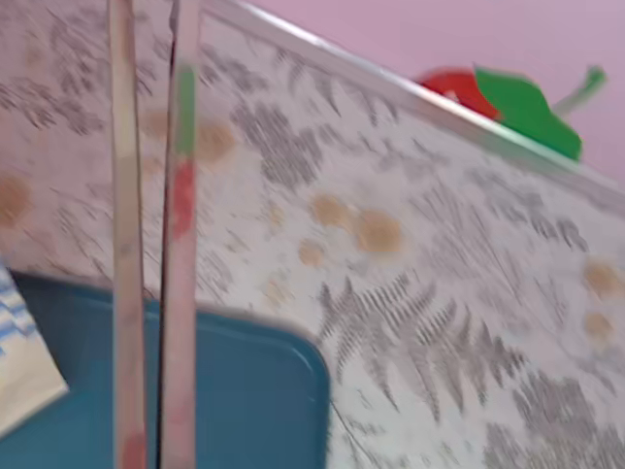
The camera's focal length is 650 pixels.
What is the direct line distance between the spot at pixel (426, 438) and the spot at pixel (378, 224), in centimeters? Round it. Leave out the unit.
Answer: 16
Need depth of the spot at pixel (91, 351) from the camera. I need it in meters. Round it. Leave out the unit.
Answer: 0.43
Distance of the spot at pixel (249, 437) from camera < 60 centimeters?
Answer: yes
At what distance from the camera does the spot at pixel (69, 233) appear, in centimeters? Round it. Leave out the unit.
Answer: 47
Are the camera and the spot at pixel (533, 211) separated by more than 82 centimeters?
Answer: no
